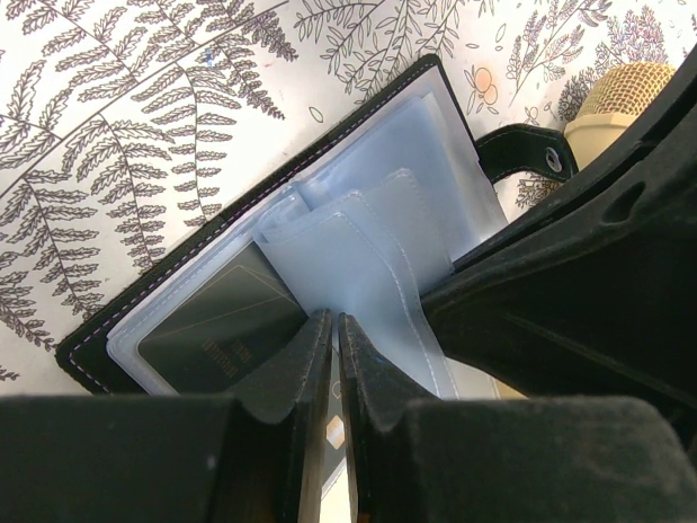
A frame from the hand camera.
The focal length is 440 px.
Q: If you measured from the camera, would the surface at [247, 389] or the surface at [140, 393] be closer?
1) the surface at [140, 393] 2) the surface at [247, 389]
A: 2)
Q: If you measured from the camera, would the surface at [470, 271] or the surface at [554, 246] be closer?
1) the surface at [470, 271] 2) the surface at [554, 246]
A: 2)
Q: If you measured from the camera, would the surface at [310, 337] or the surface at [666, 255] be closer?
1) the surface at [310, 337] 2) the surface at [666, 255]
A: 2)
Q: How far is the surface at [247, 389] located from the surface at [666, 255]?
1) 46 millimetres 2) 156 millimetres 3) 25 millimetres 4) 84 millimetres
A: 4)
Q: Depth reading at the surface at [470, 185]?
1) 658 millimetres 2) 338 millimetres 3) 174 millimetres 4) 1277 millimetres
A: 3)
